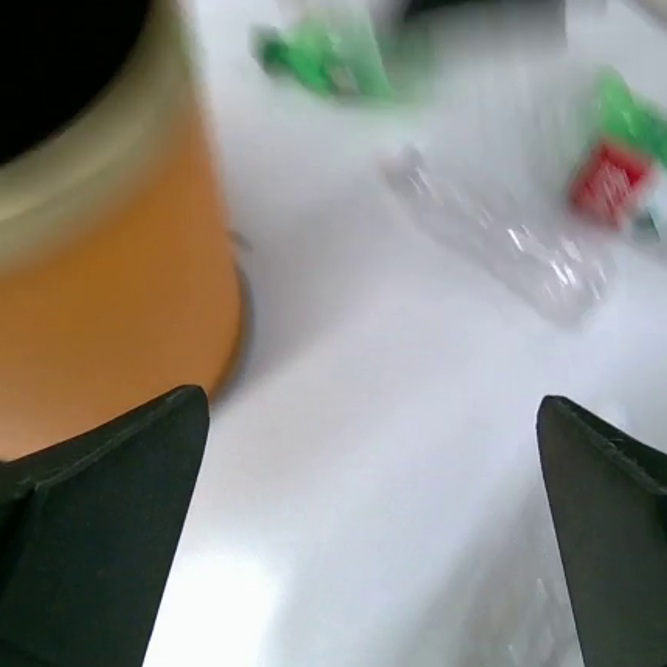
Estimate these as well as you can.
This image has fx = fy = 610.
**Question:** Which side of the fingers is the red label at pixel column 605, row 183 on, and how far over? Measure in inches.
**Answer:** Right 7 inches.

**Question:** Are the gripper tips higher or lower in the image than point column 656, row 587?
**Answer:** Higher.

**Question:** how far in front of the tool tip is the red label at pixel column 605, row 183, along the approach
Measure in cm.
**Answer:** 34 centimeters.

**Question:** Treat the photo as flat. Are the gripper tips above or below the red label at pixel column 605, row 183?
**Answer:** Below.

